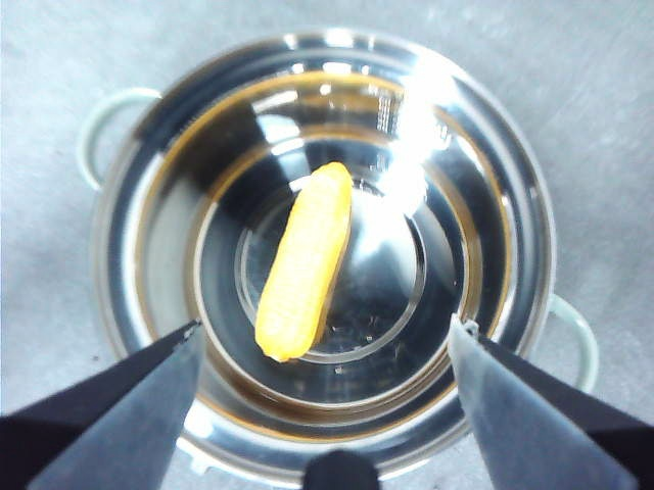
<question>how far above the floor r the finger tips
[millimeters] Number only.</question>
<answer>232</answer>
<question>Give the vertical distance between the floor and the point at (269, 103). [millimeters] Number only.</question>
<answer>103</answer>
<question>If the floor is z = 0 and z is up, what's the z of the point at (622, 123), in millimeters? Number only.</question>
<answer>0</answer>
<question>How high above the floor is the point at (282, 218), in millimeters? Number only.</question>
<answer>27</answer>
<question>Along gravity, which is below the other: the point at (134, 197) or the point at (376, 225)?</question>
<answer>point at (376, 225)</answer>
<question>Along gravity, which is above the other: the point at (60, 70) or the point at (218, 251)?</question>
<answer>point at (218, 251)</answer>
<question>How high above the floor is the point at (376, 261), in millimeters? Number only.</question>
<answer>22</answer>
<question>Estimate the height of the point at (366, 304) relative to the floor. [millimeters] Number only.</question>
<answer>20</answer>
